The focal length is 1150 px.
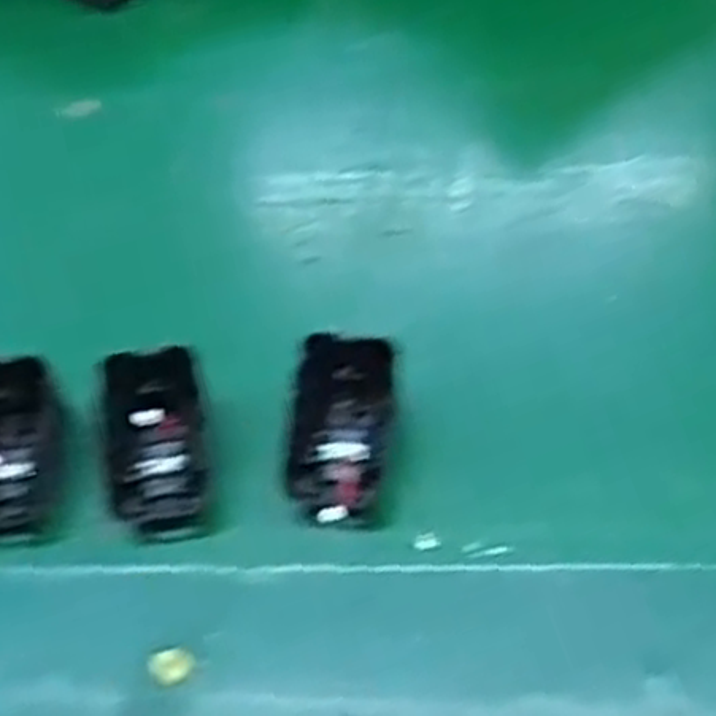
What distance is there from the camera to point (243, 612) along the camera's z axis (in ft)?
1.45

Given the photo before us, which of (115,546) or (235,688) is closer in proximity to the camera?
(235,688)

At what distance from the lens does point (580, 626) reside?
1.403 ft

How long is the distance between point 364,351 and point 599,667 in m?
0.15

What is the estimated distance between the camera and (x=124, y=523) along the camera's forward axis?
488mm

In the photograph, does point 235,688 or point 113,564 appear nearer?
point 235,688

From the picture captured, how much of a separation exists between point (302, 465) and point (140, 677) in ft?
0.33

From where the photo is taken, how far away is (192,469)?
0.49 meters

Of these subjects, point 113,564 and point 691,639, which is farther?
point 113,564

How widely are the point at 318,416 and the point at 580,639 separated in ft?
0.45

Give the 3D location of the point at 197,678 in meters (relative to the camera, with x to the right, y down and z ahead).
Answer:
(-0.059, 0.118, 0.436)

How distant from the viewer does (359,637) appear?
437mm

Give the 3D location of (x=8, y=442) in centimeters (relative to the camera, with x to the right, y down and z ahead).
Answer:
(-14.7, 3.5, 50.2)

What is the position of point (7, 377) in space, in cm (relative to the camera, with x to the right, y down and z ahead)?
(-14.7, 0.8, 49.7)

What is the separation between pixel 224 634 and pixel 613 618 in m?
0.14

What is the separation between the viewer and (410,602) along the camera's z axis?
17.36 inches

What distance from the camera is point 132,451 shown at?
1.603 feet

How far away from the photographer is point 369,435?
47.6cm

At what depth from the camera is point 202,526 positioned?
1.583 feet

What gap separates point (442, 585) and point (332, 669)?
51 millimetres

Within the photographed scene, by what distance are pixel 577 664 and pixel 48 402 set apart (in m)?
0.24
